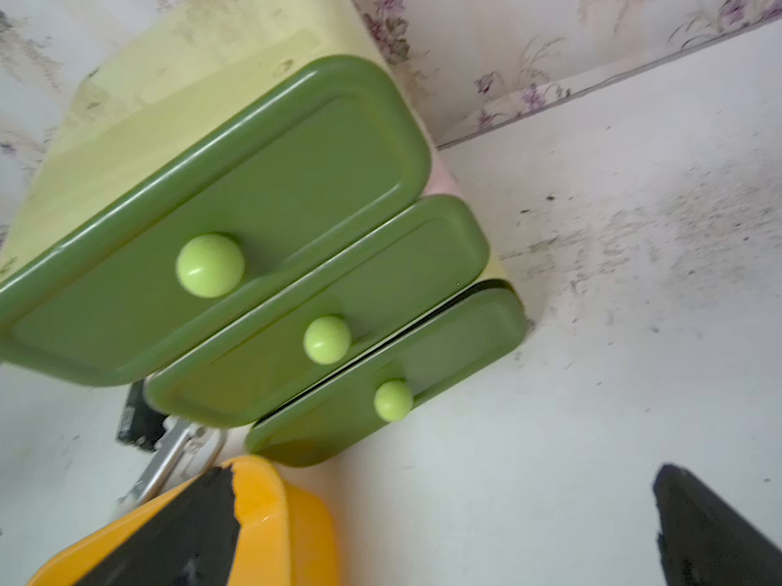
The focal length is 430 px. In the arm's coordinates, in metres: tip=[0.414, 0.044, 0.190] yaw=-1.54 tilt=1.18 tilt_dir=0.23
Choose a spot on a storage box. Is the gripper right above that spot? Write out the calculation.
Storage box: pixel (296, 550)
Going straight down, the gripper lands at: (587, 562)
Error right in the image ≈ -0.143 m
Error up in the image ≈ 0.003 m
Image right, in the arm's axes = (cos(yaw), sin(yaw)) = (cos(-1.54), sin(-1.54)) = (0.031, -1.000)
Image up, in the arm's axes = (-sin(yaw), cos(yaw)) = (1.000, 0.031)
Move = error right × image right + error up × image up = -0.143 × (0.031, -1.000) + 0.003 × (1.000, 0.031) = (-0.001, 0.143) m
New position = tip + move = (0.414, 0.044) + (-0.001, 0.143) = (0.413, 0.187) m
Distance to move = √((-0.001)² + 0.143²) = 0.143 m
Lined up (within 0.02 m)? 0.143 ≥ 0.02, so no
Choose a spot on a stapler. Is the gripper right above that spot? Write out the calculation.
Stapler: pixel (136, 418)
Going straight down, the gripper lands at: (587, 562)
Error right in the image ≈ -0.374 m
Error up in the image ≈ 0.105 m
Image right, in the arm's axes = (cos(yaw), sin(yaw)) = (cos(-1.54), sin(-1.54)) = (0.031, -1.000)
Image up, in the arm's axes = (-sin(yaw), cos(yaw)) = (1.000, 0.031)
Move = error right × image right + error up × image up = -0.374 × (0.031, -1.000) + 0.105 × (1.000, 0.031) = (0.093, 0.377) m
New position = tip + move = (0.414, 0.044) + (0.093, 0.377) = (0.507, 0.421) m
Distance to move = √(0.093² + 0.377²) = 0.388 m
Lined up (within 0.02 m)? 0.388 ≥ 0.02, so no
